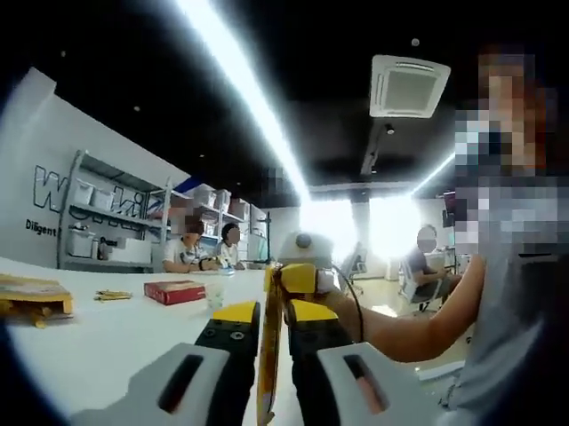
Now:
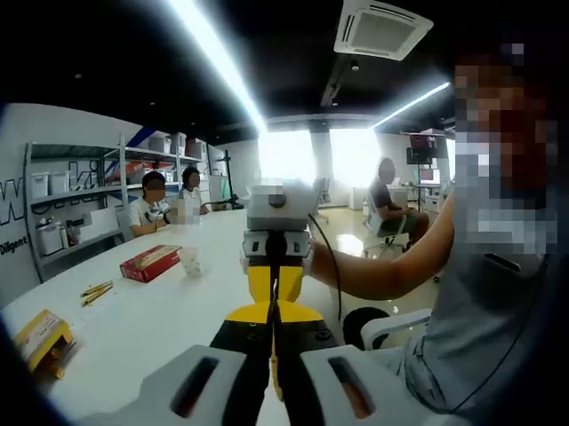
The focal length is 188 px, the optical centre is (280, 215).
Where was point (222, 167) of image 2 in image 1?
[263, 228]
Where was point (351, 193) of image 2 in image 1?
[388, 263]
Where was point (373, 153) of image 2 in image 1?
[412, 222]
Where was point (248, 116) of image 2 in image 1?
[291, 182]
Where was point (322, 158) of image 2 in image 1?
[362, 229]
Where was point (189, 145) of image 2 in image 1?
[233, 204]
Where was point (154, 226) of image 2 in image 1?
[187, 269]
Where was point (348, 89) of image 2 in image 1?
[385, 157]
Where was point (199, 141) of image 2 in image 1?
[243, 202]
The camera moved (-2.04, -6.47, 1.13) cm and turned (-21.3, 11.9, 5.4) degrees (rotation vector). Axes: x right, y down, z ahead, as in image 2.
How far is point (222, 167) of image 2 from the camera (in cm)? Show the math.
Same point in image 1: (263, 228)
Lens distortion: small
Corrected for the turn = (263, 228) rotated by (21.3, -11.9, -5.4) degrees = (218, 159)
Disparity in y = 159 − 167 = -8 px, too small to triangulate
Estimated depth ≈ 227.1 cm
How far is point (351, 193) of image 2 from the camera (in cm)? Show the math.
Same point in image 1: (388, 263)
Lens distortion: too large to triangulate
Estimated depth ≈ 487.5 cm
